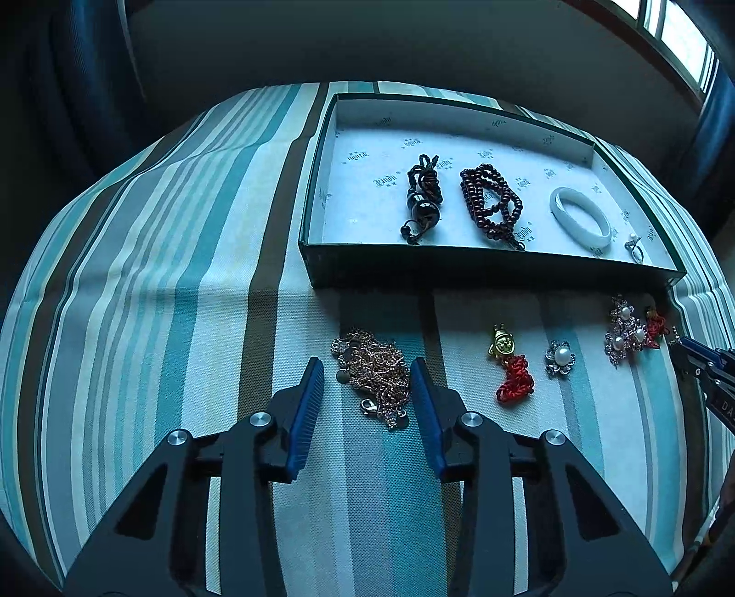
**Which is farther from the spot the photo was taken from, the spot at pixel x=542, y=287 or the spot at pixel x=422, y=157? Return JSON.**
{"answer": "spot at pixel x=422, y=157"}

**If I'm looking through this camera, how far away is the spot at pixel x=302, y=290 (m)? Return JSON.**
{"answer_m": 0.147}

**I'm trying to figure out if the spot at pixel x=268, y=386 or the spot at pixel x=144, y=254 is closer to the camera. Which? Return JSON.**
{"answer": "spot at pixel x=268, y=386"}

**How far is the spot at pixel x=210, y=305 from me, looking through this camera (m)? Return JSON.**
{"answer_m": 0.141}

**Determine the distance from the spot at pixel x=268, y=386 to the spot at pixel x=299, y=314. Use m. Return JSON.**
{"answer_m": 0.040}

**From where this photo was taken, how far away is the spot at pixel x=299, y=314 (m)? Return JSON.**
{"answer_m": 0.141}

